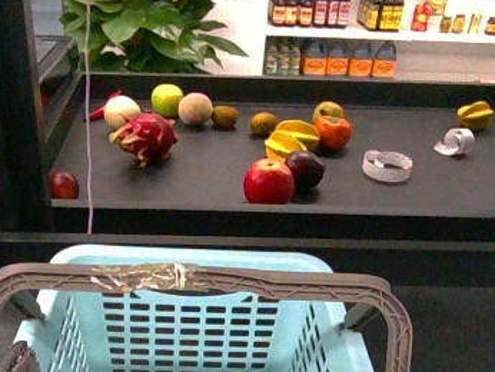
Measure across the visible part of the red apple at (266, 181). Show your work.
Actual size ≈ 9.6 cm
Edges: (243, 181), (293, 181)
Apparent size = 293 − 243 = 50 px
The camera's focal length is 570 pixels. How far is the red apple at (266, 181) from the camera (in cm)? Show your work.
Distance = focal length × actual size / apparent size = 570 × 9.6 / 50 = 109.4 cm
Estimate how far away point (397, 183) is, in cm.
123.5
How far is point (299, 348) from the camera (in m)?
0.647
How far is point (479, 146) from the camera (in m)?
1.434
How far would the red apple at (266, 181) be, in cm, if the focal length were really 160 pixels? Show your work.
Distance = focal length × actual size / apparent size = 160 × 9.6 / 50 = 30.7 cm
